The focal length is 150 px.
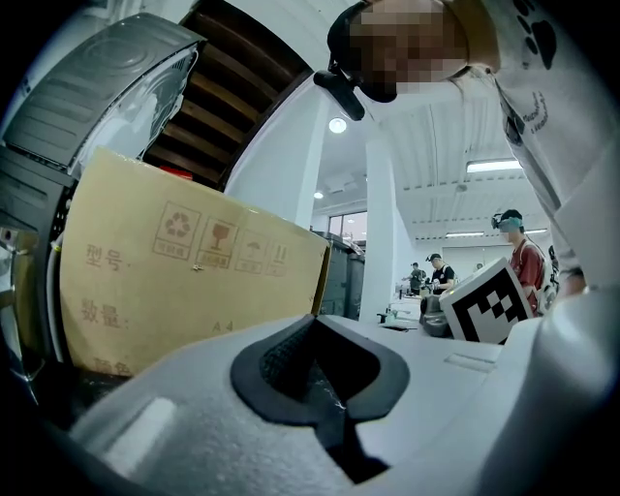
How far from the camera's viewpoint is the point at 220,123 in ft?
3.43

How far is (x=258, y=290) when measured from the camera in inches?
9.84

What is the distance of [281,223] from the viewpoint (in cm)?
27.6

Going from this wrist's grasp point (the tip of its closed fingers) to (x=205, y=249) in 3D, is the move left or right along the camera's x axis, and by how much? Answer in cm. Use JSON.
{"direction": "left", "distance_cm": 15.6}

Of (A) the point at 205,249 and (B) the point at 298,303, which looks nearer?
(A) the point at 205,249

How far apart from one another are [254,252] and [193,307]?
5.05 inches

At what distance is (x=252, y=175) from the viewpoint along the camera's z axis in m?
1.18

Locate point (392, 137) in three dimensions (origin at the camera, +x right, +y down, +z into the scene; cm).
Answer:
(106.8, -142.0, 151.8)

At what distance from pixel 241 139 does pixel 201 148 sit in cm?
44.0

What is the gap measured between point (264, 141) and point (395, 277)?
1796 millimetres

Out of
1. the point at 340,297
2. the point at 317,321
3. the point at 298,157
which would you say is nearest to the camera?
the point at 317,321

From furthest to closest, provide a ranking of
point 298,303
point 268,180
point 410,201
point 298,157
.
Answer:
point 410,201 → point 268,180 → point 298,157 → point 298,303

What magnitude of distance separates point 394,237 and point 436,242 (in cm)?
436.0

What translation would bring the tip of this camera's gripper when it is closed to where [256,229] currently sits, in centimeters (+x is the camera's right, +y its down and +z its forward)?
(-10.1, -8.0, 12.7)

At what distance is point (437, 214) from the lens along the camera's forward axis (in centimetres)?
305.2

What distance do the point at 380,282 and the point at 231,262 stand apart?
113.9 cm

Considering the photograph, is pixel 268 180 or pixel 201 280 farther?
pixel 268 180

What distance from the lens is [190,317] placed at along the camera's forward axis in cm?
16.4

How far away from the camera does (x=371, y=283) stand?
1129 mm

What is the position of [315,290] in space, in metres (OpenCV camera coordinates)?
(0.010, 0.126, 0.393)

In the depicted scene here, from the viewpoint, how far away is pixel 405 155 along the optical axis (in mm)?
1750

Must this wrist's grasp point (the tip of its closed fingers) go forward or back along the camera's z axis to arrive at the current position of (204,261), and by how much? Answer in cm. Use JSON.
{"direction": "forward", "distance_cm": 6.9}

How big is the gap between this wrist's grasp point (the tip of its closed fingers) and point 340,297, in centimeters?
100.8

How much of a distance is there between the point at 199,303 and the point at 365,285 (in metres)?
1.19

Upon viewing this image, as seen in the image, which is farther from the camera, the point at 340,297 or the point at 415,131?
the point at 415,131

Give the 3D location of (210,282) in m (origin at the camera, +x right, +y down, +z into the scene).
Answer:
(-0.148, 0.055, 0.187)

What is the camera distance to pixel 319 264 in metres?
0.39
